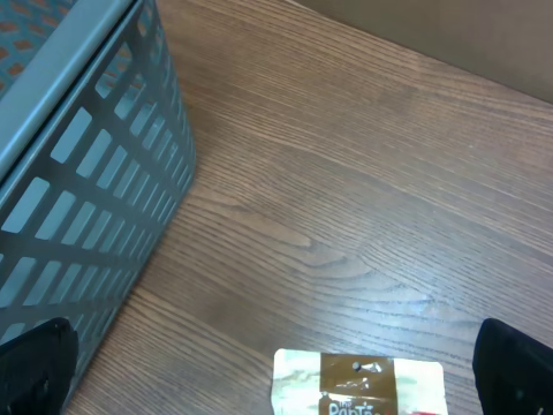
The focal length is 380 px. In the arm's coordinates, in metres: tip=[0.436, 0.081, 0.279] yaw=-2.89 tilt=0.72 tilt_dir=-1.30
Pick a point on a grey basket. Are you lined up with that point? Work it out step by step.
Grey basket: pixel (75, 173)
Going straight down, the gripper lands at: (276, 319)
Gap right in the picture ≈ -0.095 m
Gap up in the picture ≈ 0.071 m
Picture right, in the arm's axes = (cos(yaw), sin(yaw)) = (cos(-2.89), sin(-2.89)) = (-0.969, -0.249)
Picture up, in the arm's axes = (-sin(yaw), cos(yaw)) = (0.249, -0.969)
Move = gap right × picture right + gap up × picture up = -0.095 × (-0.969, -0.249) + 0.071 × (0.249, -0.969) = (0.110, -0.045) m
New position = tip + move = (0.436, 0.081) + (0.110, -0.045) = (0.546, 0.036) m
Distance to move = √(0.110² + (-0.045)²) = 0.119 m
Lined up (within 0.02 m)? 0.119 ≥ 0.02, so no
